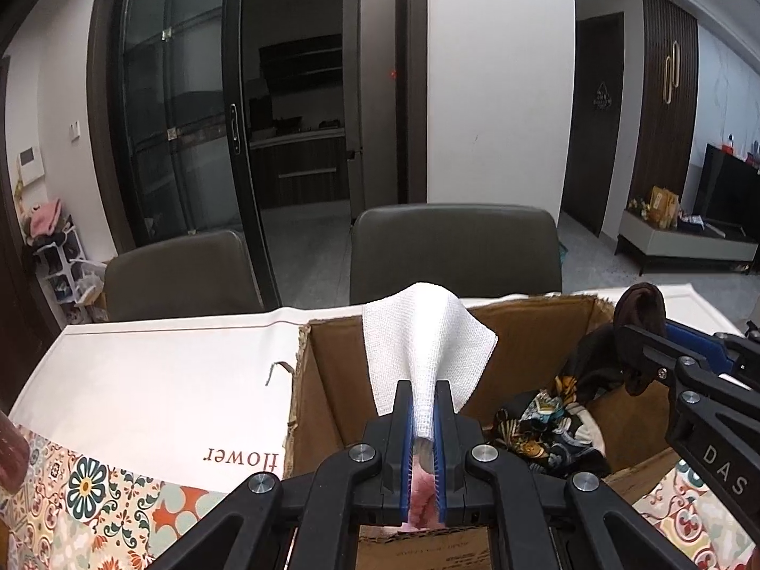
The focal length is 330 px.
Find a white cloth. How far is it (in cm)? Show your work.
Position in the image: (421, 335)
Opposite edges: (374, 398), (462, 303)
Apparent size = √((462 − 374)² + (398 − 303)²) = 129 px
Actual size ≈ 5.9 cm
Depth = focal length × actual size ÷ apparent size = 330 × 5.9 ÷ 129 = 15.1 cm
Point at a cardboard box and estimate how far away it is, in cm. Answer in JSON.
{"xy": [341, 386], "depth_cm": 24.2}
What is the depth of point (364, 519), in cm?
6.6
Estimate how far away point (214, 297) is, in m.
0.484
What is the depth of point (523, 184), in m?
1.217
